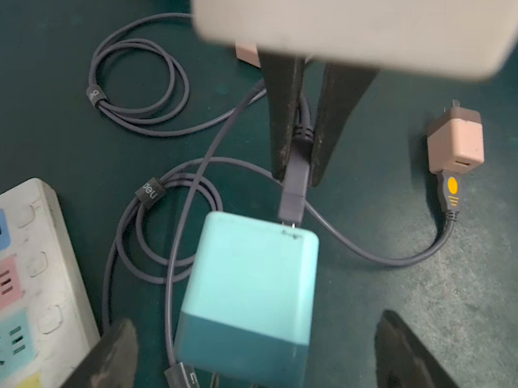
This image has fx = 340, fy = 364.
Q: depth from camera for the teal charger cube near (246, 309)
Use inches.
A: I'd estimate 4 in.
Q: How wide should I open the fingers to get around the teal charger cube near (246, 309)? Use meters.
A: Around 0.04 m across.
